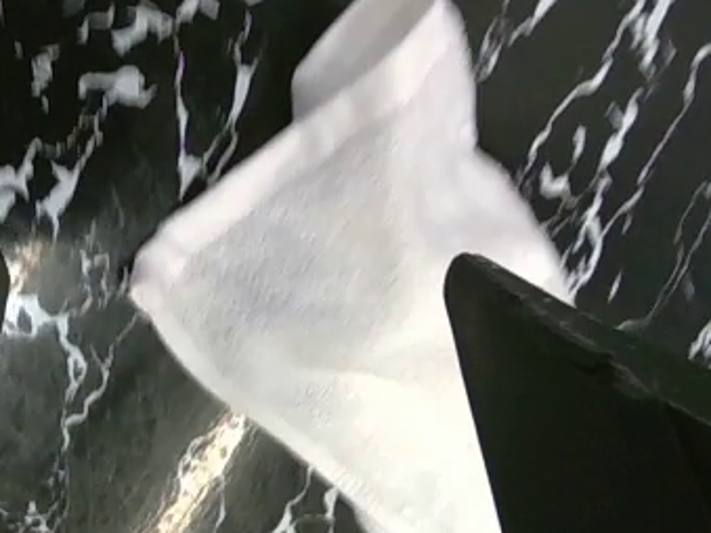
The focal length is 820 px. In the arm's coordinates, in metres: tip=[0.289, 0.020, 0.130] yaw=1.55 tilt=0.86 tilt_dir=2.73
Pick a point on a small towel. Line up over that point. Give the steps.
Small towel: pixel (290, 288)
Spot straight below the gripper: (77, 196)
Gap right in the image ≈ 0.065 m
Gap up in the image ≈ -0.030 m
Image right, in the arm's axes = (cos(yaw), sin(yaw)) = (cos(1.55), sin(1.55)) = (0.021, 1.000)
Image up, in the arm's axes = (-sin(yaw), cos(yaw)) = (-1.000, 0.021)
Move = gap right × image right + gap up × image up = 0.065 × (0.021, 1.000) + (-0.030) × (-1.000, 0.021) = (0.031, 0.064) m
New position = tip + move = (0.289, 0.020) + (0.031, 0.064) = (0.320, 0.084) m
Distance to move = √(0.031² + 0.064²) = 0.071 m
Already lined up (within 0.02 m)? 0.071 ≥ 0.02, so no
